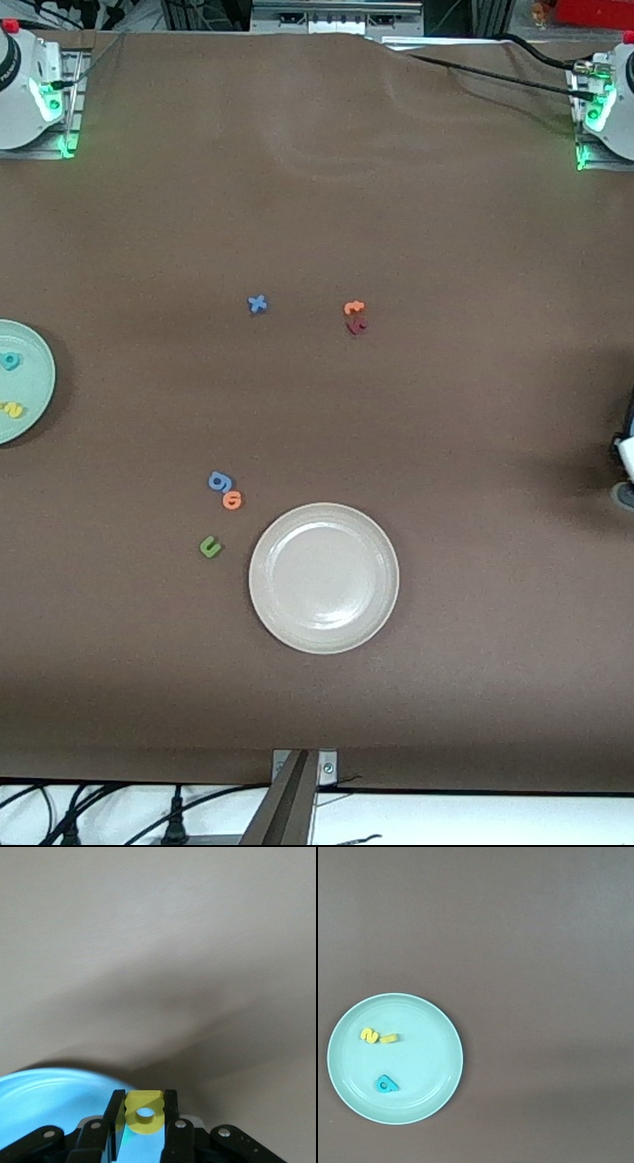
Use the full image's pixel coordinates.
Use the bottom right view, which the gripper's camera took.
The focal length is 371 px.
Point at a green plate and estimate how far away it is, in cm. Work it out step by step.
Pixel: (395, 1058)
Edge pixels: (327, 1058), (463, 1058)
Size in pixels = 463 - 327 = 136 px
Real size: about 20.0 cm
Distance from the camera = focal length * real size / size in pixels = 371 * 20.0 / 136 = 54.6 cm
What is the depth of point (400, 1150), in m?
0.596
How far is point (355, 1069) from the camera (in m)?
0.562
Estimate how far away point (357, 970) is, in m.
0.542
